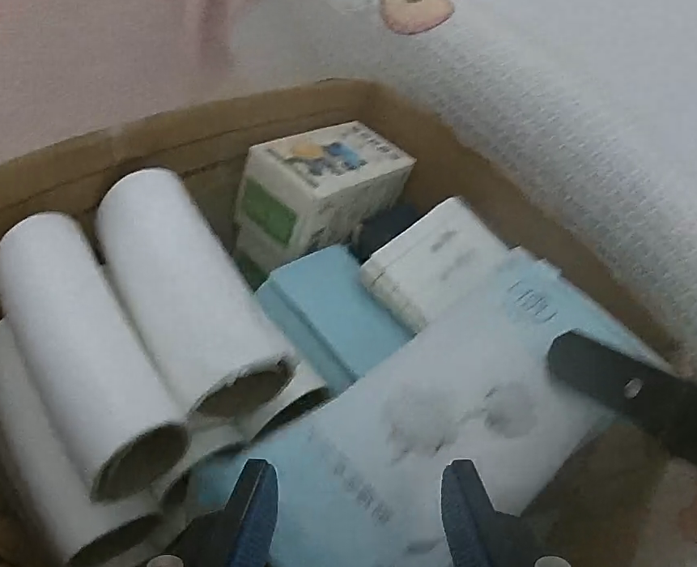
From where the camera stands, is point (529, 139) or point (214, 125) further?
point (529, 139)

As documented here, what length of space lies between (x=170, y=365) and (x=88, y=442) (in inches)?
1.61

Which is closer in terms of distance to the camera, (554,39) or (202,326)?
(202,326)

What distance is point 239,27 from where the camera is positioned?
40.2 centimetres

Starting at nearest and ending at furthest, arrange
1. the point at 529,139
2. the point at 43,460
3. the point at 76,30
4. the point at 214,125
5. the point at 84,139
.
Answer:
1. the point at 43,460
2. the point at 84,139
3. the point at 214,125
4. the point at 529,139
5. the point at 76,30

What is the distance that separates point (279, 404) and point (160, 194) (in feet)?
0.336

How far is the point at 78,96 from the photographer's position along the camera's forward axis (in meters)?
0.402

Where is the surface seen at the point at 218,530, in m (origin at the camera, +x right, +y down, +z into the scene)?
(-0.025, 0.046, 0.083)

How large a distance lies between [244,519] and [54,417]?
9.7 cm

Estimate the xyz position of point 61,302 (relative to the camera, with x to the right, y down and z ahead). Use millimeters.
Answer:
(-100, 4, 152)

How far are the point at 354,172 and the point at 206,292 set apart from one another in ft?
0.388

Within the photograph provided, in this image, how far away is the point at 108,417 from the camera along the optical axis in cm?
13.9

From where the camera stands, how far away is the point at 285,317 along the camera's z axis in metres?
0.231

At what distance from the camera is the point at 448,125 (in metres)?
0.291

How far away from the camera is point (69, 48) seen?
37.7 centimetres

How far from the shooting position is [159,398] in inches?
5.91

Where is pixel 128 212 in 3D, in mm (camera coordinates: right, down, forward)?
(-91, -31, 192)

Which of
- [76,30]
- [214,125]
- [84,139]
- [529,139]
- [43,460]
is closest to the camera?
[43,460]

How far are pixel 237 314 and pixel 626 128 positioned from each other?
27.3cm

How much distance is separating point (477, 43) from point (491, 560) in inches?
12.80

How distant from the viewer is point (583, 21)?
0.320 metres

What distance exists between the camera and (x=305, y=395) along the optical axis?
20.8 cm

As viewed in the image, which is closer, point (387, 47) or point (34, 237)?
point (34, 237)
